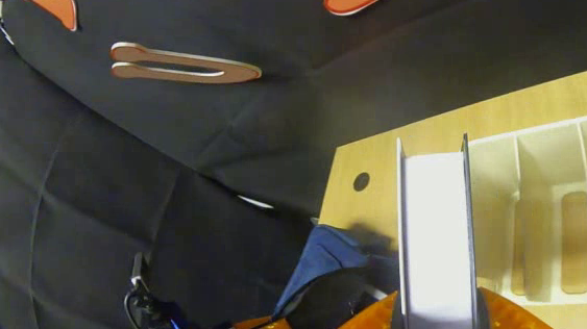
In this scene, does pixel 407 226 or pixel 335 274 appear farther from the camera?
pixel 335 274

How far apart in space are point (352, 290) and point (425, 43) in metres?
0.418

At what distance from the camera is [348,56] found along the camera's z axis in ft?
1.684

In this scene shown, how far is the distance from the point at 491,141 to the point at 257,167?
2.325ft

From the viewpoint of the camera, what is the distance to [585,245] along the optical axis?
31.9 centimetres

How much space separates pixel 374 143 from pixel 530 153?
48.3 centimetres

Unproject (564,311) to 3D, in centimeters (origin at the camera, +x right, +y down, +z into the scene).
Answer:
(34.4, 24.8, 31.4)

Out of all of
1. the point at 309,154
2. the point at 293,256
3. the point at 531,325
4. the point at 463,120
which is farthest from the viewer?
the point at 293,256

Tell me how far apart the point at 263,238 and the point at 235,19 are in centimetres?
83.9

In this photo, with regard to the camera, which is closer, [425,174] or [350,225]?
[425,174]

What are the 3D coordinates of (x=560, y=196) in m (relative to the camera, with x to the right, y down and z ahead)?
(0.380, 0.059, 0.377)

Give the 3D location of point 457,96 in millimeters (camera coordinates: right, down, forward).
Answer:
(309, -152, 584)

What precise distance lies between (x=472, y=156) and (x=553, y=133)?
0.115m

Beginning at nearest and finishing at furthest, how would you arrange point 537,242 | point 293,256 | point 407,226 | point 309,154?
point 407,226, point 537,242, point 309,154, point 293,256

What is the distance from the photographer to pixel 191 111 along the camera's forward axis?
772 mm

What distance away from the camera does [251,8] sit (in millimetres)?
431

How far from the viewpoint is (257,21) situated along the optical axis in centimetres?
45.7

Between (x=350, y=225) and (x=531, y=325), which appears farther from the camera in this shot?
(x=350, y=225)

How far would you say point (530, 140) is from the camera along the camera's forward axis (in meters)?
0.323

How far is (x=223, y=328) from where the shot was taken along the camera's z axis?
1.177 feet

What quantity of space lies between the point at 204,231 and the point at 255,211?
18.7 cm

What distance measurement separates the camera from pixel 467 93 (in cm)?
56.5

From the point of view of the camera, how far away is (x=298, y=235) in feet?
3.763
